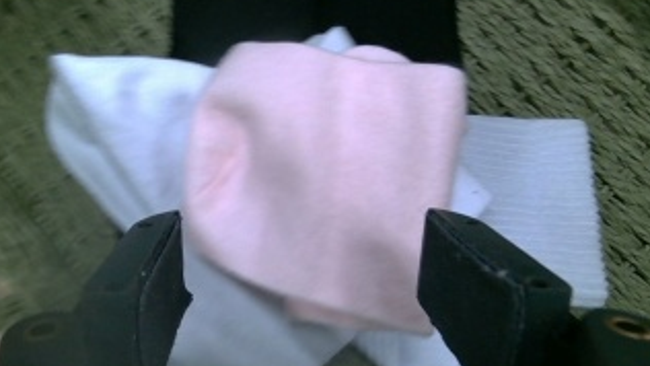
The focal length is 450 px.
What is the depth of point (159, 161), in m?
0.17
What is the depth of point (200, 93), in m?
0.15
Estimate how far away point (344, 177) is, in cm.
14.0
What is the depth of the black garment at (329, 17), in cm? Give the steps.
Actual size ≈ 12.0 cm
Opposite edges: (173, 17), (455, 17)
Size in pixels = 455 − 173 = 282 px
Distance from the camera = focal length × actual size ÷ size in pixels = 450 × 12.0 ÷ 282 = 19.1 cm
